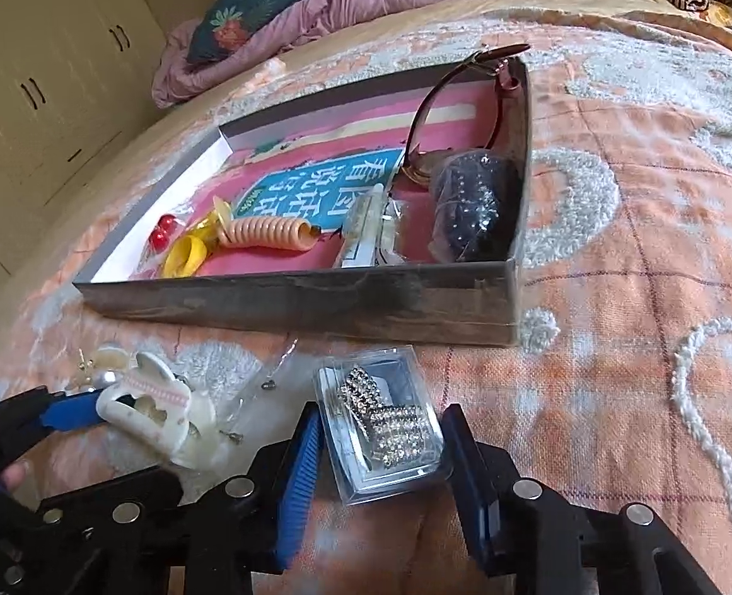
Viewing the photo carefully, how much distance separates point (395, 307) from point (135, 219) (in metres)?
0.272

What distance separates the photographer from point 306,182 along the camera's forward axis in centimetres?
25.2

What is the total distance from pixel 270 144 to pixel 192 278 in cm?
24.0

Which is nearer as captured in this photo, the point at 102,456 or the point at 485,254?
the point at 485,254

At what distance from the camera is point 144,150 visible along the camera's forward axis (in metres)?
0.857

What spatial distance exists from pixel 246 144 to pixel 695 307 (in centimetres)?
39.1

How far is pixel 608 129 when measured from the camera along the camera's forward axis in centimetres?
18.6

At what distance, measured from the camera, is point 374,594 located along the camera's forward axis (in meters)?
0.087

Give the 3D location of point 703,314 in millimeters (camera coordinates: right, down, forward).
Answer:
(116, 4, 96)

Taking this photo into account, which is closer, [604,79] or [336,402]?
[336,402]

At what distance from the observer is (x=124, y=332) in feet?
0.749

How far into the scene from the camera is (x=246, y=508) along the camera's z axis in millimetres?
70

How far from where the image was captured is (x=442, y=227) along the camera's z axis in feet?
0.439

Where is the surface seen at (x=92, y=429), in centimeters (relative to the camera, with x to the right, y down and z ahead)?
(-16.6, 7.6, 18.1)

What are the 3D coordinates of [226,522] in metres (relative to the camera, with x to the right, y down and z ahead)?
(-0.029, 0.045, 0.065)

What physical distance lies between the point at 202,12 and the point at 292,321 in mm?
2896

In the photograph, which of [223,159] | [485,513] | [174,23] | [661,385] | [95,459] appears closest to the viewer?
[485,513]

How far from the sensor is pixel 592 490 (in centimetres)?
8.3

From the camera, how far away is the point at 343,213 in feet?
0.707

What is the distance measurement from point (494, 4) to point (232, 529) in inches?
44.35

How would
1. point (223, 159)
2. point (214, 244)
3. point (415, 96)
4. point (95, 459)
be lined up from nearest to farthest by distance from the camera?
point (95, 459)
point (214, 244)
point (415, 96)
point (223, 159)

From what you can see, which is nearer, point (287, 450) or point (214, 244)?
point (287, 450)

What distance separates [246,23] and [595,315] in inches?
63.35
